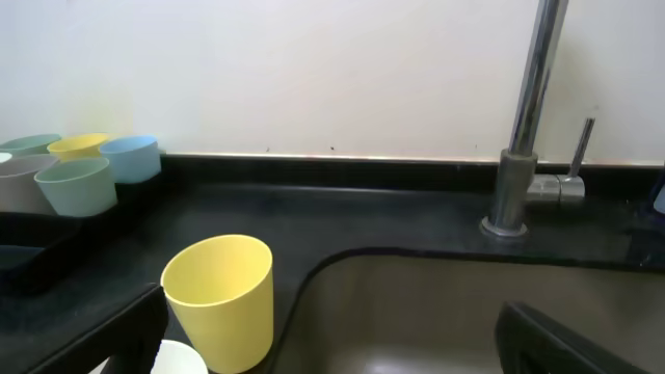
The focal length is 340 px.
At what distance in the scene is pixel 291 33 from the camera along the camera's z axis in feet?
1.482

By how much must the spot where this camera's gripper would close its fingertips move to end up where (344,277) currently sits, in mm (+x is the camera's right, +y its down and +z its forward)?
(14, 61, 256)

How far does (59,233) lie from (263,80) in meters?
0.314

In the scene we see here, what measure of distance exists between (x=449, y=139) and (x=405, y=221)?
0.149m

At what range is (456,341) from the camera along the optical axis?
33.7 cm

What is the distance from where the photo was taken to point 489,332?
33.5cm

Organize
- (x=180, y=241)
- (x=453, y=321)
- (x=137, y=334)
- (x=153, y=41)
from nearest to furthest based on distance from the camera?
1. (x=137, y=334)
2. (x=453, y=321)
3. (x=180, y=241)
4. (x=153, y=41)

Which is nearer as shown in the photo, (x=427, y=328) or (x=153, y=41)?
(x=427, y=328)

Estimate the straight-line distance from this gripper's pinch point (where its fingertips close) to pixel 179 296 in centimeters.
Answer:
18.2

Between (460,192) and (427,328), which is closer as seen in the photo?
(427,328)

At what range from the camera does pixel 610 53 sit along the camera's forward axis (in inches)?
16.42

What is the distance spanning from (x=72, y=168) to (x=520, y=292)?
0.541 m

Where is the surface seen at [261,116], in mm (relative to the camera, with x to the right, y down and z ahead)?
(-104, -110, 510)

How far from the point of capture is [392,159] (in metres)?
0.500

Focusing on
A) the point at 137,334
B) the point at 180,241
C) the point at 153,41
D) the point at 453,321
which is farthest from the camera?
the point at 153,41

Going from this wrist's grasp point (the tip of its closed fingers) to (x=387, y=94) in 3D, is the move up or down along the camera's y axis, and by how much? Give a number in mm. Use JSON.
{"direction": "up", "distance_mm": 164}

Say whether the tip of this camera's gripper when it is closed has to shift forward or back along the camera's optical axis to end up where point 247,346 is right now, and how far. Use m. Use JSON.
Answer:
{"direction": "forward", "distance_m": 0.137}

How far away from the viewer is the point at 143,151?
0.474m

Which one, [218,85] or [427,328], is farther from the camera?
[218,85]

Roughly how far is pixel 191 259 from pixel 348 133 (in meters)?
0.311

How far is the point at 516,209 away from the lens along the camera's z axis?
1.265 ft

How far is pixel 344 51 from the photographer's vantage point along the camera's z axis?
0.453m

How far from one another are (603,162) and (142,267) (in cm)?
61.4

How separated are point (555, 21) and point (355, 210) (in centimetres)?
29.3

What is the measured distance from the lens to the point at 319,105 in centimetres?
49.1

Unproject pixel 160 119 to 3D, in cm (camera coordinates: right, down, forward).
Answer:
(-26.8, -11.1, 53.4)

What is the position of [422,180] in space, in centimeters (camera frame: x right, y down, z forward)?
(13.3, -1.5, 49.6)
